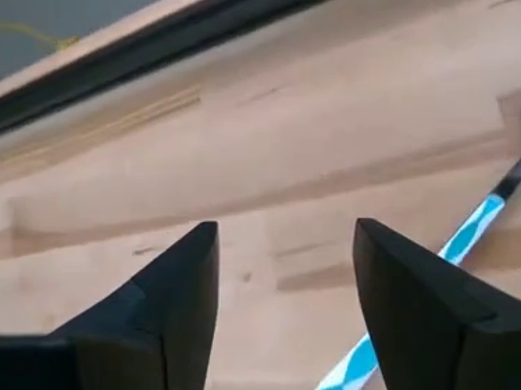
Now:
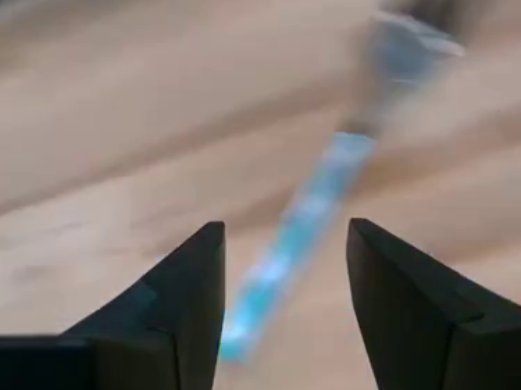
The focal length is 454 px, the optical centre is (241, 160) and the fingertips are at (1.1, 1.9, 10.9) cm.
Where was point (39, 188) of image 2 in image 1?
[196, 209]
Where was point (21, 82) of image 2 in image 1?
[198, 119]
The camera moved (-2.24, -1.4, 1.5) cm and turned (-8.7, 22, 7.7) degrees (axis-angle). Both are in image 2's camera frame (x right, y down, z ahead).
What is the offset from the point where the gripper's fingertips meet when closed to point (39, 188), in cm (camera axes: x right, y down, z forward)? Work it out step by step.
Same point in image 1: (196, 209)
Lens distortion: small
Corrected for the turn = (196, 209) rotated by (8.7, -22, -7.7) degrees = (8, 160)
Parallax in x = 8 - 39 = -31 px
Pixels from centre = 8 - 241 = -233 px
Depth = (focal length * move right - pixels from centre * move ahead) / parallax = (454 * (-2.24) - (-233) * 1.5) / (-31) = (-1016.96 - (-349.5)) / (-31) = -667.46 / (-31) = 21.5 cm
Right of the camera = (x - centre x) * depth / focal length = (39 - 241) * 21.5 / 454 = -9.6 cm
Down from the camera = (y - centre y) * depth / focal length = (188 - 160) * 21.5 / 454 = 1.3 cm
From the fingertips = (right, down, depth) - fingertips = (-9.6, 1.3, 21.5) - (1.1, 1.9, 10.9) = (-10.7, -0.6, 10.6) cm
Between the fingers? no
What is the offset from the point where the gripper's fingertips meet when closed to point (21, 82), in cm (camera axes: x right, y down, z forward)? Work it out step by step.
Same point in image 1: (198, 119)
Lens distortion: small, but the parallax is too slight for a reliable depth
Depth by eye ≈ 22.0 cm
Right of the camera = (x - centre x) * depth / focal length = (21 - 241) * 22.0 / 454 = -10.7 cm
Down from the camera = (y - centre y) * depth / focal length = (82 - 160) * 22.0 / 454 = -3.8 cm
From the fingertips = (right, down, depth) - fingertips = (-10.7, -3.8, 22.0) - (1.1, 1.9, 10.9) = (-11.8, -5.7, 11.1) cm
Between the fingers? no
